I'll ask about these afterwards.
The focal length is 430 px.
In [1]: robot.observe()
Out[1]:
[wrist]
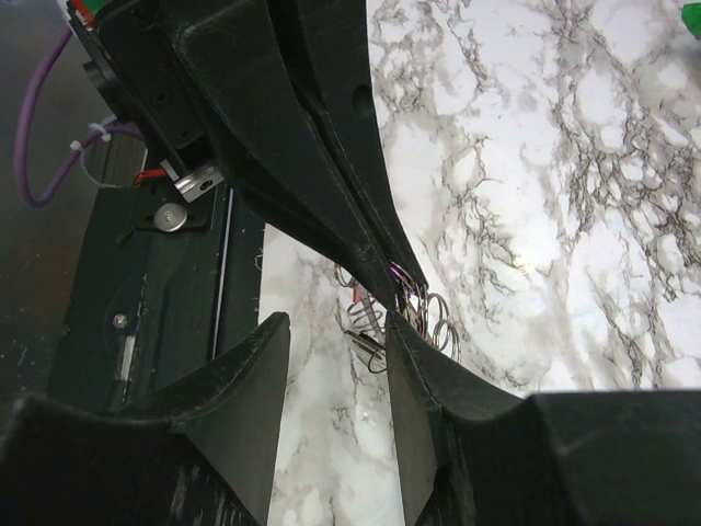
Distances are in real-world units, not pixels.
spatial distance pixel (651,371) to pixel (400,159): 11.2 inches
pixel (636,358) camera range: 13.5 inches
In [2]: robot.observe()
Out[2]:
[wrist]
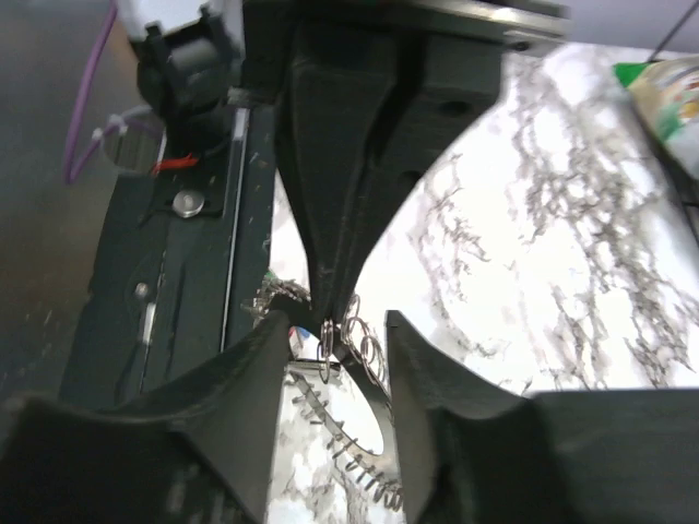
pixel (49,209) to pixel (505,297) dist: 18.3 inches
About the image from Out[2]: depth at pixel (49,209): 16.6 inches
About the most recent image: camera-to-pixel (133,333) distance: 14.7 inches
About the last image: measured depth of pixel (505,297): 17.1 inches
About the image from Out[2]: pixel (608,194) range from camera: 20.5 inches
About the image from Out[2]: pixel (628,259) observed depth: 18.8 inches
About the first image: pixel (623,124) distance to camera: 17.6 inches
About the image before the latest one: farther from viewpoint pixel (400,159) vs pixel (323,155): pixel (400,159)
